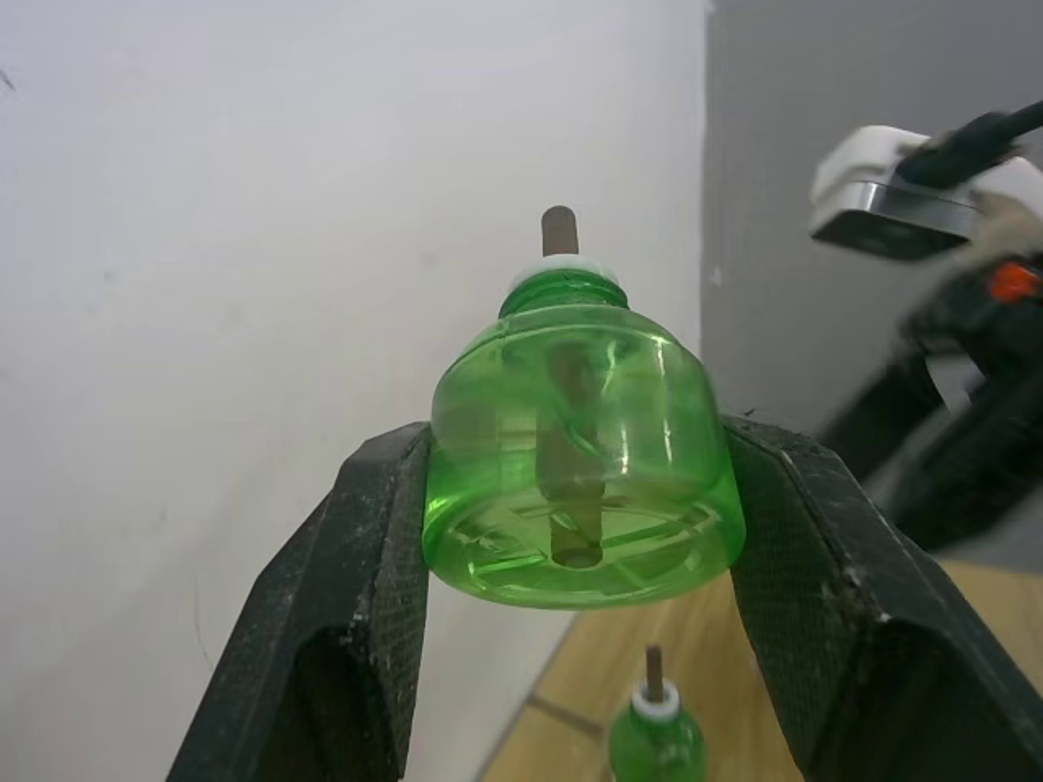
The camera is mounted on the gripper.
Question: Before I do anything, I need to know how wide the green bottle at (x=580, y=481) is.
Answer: 42 millimetres wide.

